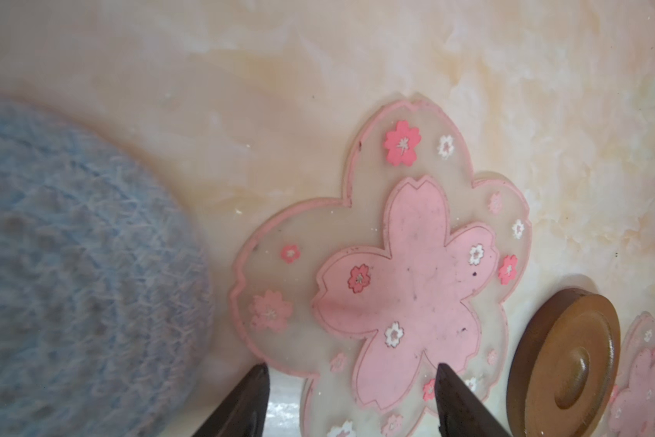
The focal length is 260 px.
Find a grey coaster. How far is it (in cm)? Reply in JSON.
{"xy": [100, 305], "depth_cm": 7.3}
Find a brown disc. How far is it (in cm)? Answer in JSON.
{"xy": [567, 357], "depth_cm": 17.0}
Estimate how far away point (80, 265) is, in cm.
7.0
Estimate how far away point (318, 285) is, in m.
0.10
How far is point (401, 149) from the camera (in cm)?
11.0
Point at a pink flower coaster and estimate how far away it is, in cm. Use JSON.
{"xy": [370, 291], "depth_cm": 11.1}
